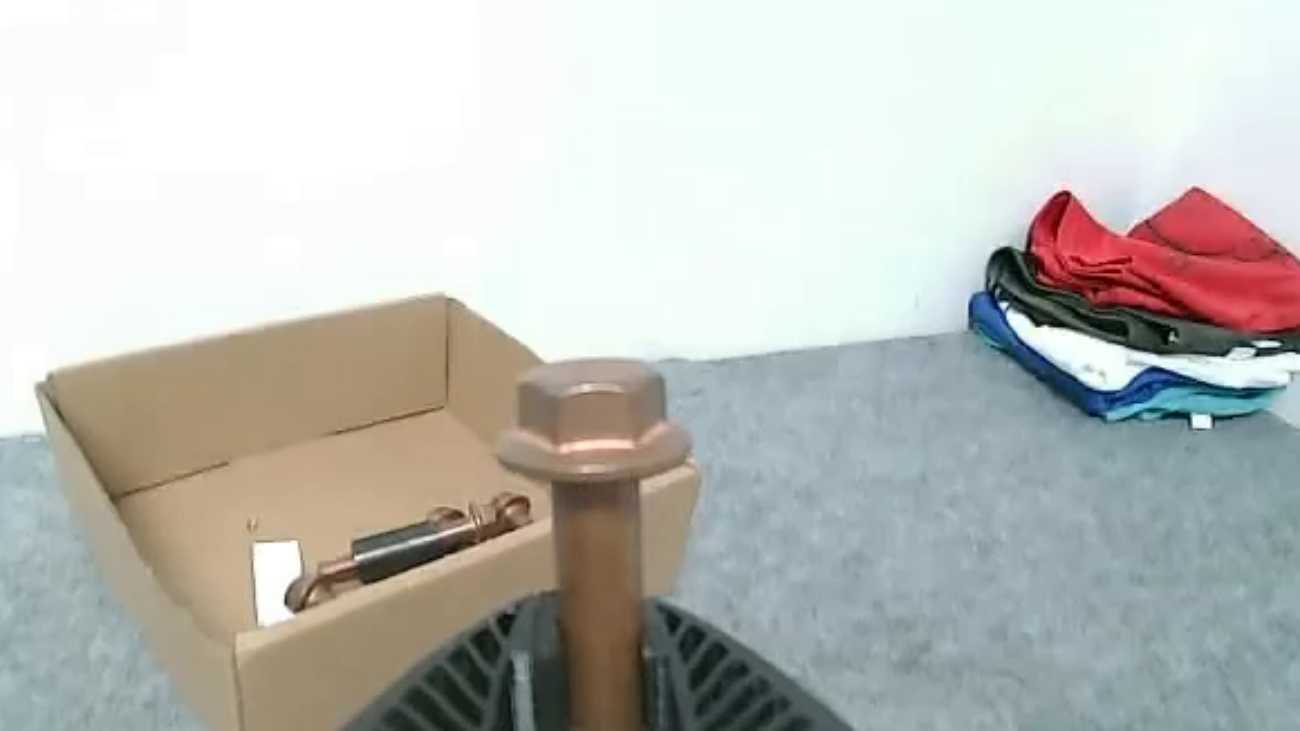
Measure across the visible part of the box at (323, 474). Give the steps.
Physical span ~ 19.0 cm
Edge pixels: (124, 604), (521, 346)
Span in pixels = sqrt((521 - 124)**2 + (604 - 346)**2) = 473 px
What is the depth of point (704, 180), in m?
0.568
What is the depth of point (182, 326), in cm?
48.5
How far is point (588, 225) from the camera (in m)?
0.550
